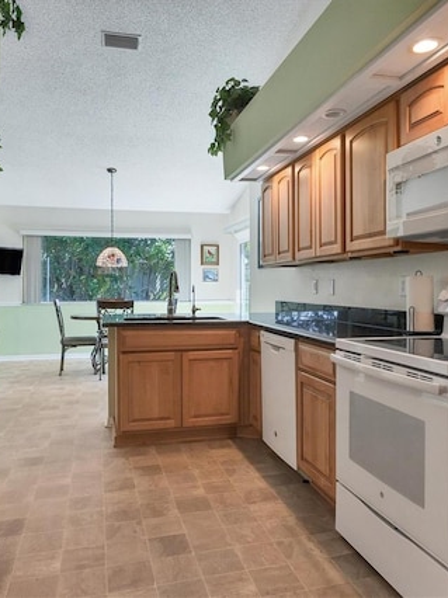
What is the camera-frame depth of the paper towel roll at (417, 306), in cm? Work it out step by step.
Edges: (419, 272), (420, 333)
Actual span parallel to the image plane ≈ 29.2 cm
Span in the image = √((420 - 419)² + (333 - 272)²) = 61 px
Focal length ≈ 470 px
Distance = focal length × actual span / span in the image = 470 × 29.2 / 61 = 225.0 cm
